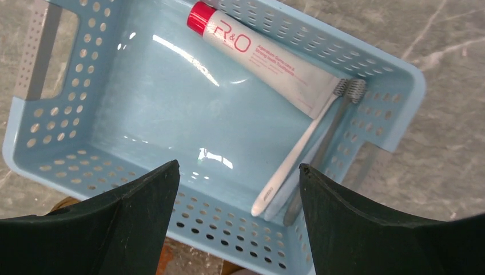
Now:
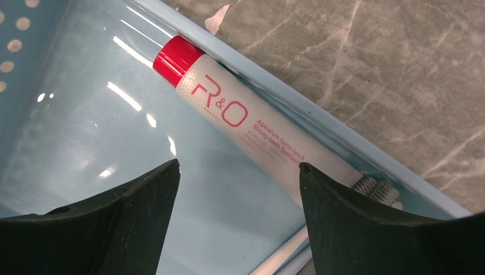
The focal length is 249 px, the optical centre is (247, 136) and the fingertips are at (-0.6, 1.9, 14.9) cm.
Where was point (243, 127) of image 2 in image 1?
[249, 51]
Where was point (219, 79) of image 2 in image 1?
[229, 21]
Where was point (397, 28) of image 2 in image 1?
out of view
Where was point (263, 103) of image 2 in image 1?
[260, 35]
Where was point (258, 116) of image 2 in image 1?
[258, 42]
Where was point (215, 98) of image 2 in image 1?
[228, 34]
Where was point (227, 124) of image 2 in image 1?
[238, 50]
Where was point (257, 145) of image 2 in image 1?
[260, 63]
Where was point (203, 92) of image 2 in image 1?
[220, 31]
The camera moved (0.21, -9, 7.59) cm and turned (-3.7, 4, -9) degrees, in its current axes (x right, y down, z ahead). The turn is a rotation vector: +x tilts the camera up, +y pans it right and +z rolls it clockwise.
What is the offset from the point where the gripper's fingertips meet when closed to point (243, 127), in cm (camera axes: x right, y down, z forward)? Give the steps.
Same point in image 1: (249, 51)
Lens distortion: small
Corrected for the turn = (249, 51) rotated by (3.7, -4, 9) degrees = (246, 33)
Parallax in y = 33 - 127 = -94 px
Pixels from centre = 33 - 136 = -103 px
Depth = (focal length * move down - pixels from centre * move ahead) / parallax = (249 * (-9) - (-103) * 7.59) / (-94) = (-2241 - (-781.77)) / (-94) = -1459.23 / (-94) = 15.5 cm
Right of the camera = (x - centre x) * depth / focal length = (243 - 247) * 15.5 / 249 = -0.2 cm
Down from the camera = (y - centre y) * depth / focal length = (127 - 136) * 15.5 / 249 = -0.6 cm
Offset = (right, down, depth) - fingertips = (-0.2, -0.6, 15.5) - (-0.6, 1.9, 14.9) = (0.4, -2.5, 0.6) cm
Would the fingertips close on that exact spot? no
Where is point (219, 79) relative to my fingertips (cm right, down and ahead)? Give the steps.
Same point in image 1: (229, 21)
Lens distortion: small
Corrected for the turn = (229, 21) rotated by (3.7, -4, 9) degrees = (231, -3)
Parallax in y = -3 - 79 = -82 px
Pixels from centre = -3 - 136 = -139 px
Depth = (focal length * move down - pixels from centre * move ahead) / parallax = (249 * (-9) - (-139) * 7.59) / (-82) = (-2241 - (-1055.01)) / (-82) = -1185.99 / (-82) = 14.5 cm
Right of the camera = (x - centre x) * depth / focal length = (219 - 247) * 14.5 / 249 = -1.6 cm
Down from the camera = (y - centre y) * depth / focal length = (79 - 136) * 14.5 / 249 = -3.3 cm
Offset = (right, down, depth) - fingertips = (-1.6, -3.3, 14.5) - (-0.6, 1.9, 14.9) = (-1.0, -5.2, -0.4) cm
Would the fingertips close on that exact spot? no
